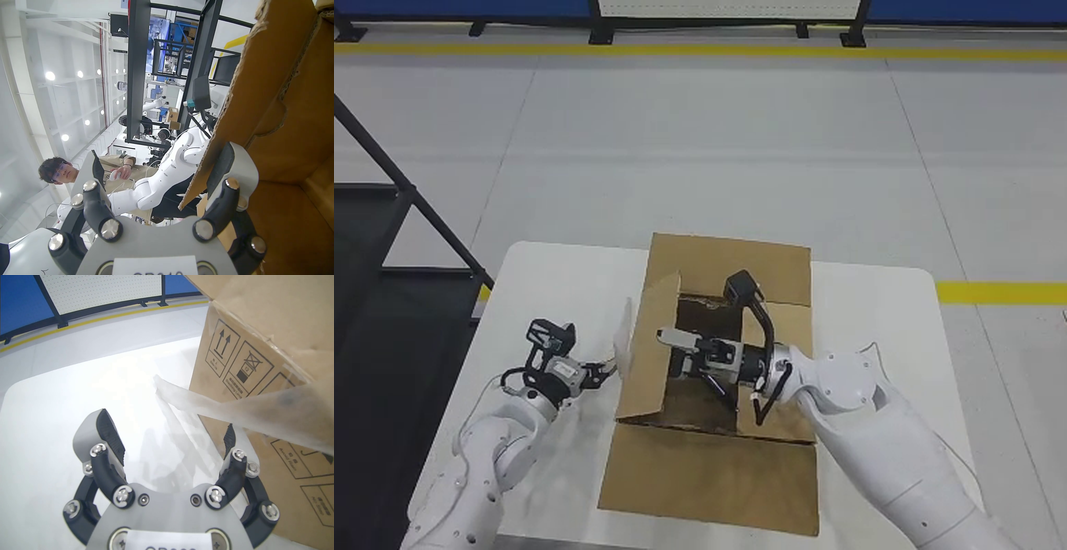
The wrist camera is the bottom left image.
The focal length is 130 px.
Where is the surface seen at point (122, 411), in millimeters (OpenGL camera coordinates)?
(-91, 2, -237)

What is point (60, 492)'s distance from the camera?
0.551ft

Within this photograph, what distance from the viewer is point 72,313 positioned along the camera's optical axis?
1.528 m

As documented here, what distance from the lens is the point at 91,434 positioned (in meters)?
0.078

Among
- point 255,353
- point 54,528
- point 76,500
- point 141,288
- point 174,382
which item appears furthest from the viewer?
point 141,288

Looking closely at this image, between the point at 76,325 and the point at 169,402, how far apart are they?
2118mm

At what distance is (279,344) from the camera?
0.079 m

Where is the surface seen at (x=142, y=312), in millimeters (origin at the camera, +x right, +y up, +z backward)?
(-411, 1483, -1782)

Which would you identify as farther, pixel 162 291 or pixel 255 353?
pixel 162 291

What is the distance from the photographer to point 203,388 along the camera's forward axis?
0.182 metres

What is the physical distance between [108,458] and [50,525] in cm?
19.1

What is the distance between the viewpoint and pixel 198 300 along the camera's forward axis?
211.2 centimetres

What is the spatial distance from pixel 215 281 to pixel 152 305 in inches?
94.22

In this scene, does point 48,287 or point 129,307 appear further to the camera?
point 129,307

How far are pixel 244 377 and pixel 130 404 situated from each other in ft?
0.652

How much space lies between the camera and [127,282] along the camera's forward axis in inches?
60.99

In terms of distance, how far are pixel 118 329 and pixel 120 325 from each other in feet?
0.315

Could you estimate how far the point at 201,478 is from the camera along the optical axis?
0.607ft

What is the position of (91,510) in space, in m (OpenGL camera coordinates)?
(-0.044, -0.054, -0.065)

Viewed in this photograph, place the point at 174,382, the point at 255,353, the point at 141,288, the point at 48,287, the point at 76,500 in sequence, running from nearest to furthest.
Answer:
1. the point at 76,500
2. the point at 255,353
3. the point at 174,382
4. the point at 48,287
5. the point at 141,288

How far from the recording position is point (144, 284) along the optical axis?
5.444ft

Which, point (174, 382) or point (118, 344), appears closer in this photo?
point (174, 382)

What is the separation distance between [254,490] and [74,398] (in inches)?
12.21
